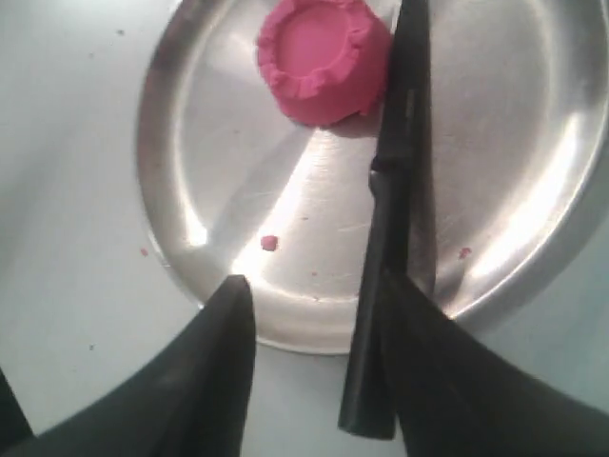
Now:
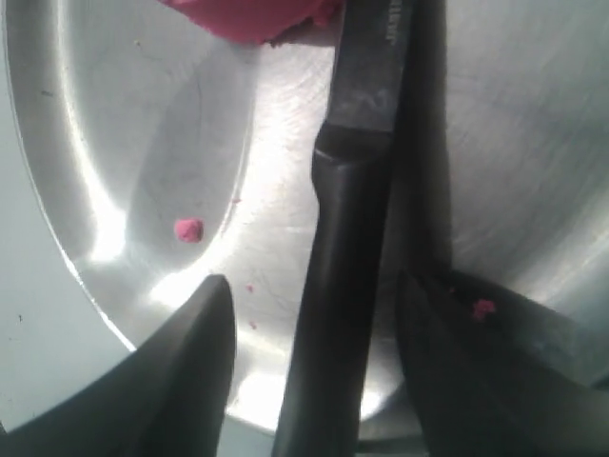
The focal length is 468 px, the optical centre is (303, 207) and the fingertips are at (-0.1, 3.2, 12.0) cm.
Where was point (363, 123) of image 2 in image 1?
[397, 154]
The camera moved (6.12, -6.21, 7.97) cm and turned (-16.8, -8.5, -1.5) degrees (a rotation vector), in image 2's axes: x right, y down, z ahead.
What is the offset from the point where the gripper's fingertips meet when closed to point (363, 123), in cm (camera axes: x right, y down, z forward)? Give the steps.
Same point in image 1: (397, 154)
Lens distortion: small
With the camera's turn undone = (397, 154) rotated by (16.8, 8.5, 1.5) degrees = (487, 3)
Disparity in x = 487 - 363 = 124 px
Pixels from centre = 487 - 303 = 184 px
Depth = (focal length * move right - pixels from centre * move ahead) / disparity = (468 * 6.12 - 184 * 7.97) / 124 = (2864.16 - 1466.48) / 124 = 1397.68 / 124 = 11.3 cm
Right of the camera = (x - centre x) * depth / focal length = (363 - 303) * 11.3 / 468 = 1.4 cm
Down from the camera = (y - centre y) * depth / focal length = (123 - 207) * 11.3 / 468 = -2.0 cm
Offset = (right, down, depth) - fingertips = (1.4, -2.0, 11.3) - (-0.1, 3.2, 12.0) = (1.5, -5.2, -0.7) cm
Between the fingers? no
